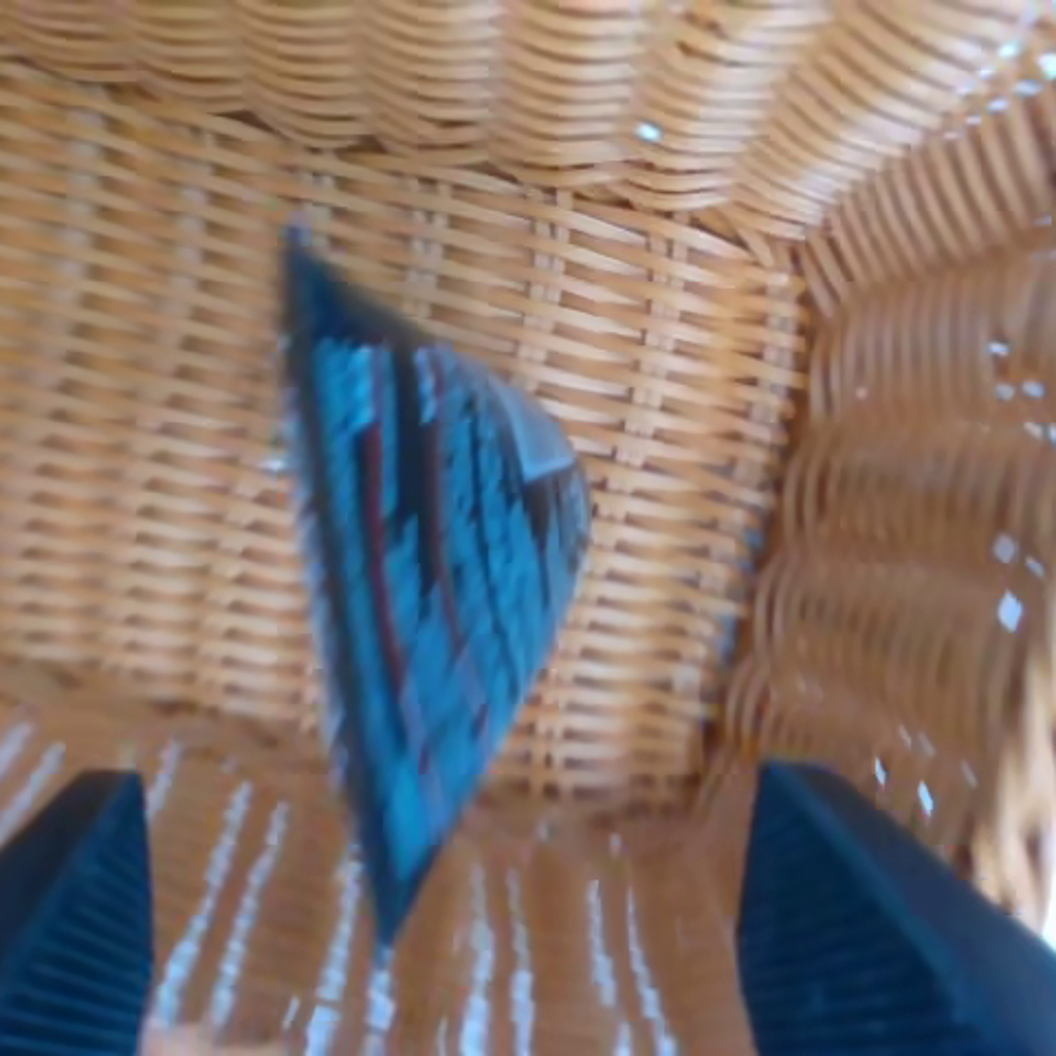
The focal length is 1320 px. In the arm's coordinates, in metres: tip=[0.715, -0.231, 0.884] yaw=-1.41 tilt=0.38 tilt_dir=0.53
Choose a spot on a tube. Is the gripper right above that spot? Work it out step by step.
Tube: at (432, 592)
Going straight down, the gripper lands at: (507, 753)
Offset right in the image ≈ -0.008 m
Offset up in the image ≈ 0.023 m
Image right, in the arm's axes = (cos(yaw), sin(yaw)) = (cos(-1.41), sin(-1.41)) = (0.160, -0.987)
Image up, in the arm's axes = (-sin(yaw), cos(yaw)) = (0.987, 0.160)
Move = offset right * image right + offset up * image up = -0.008 * (0.160, -0.987) + 0.023 * (0.987, 0.160) = (0.021, 0.012) m
Goal = tip + move = (0.715, -0.231) + (0.021, 0.012) = (0.736, -0.219) m
Distance to move = sqrt(0.021^2 + 0.012^2) = 0.024 m
Lined up (within 0.02 m)? 0.024 >= 0.02, so no
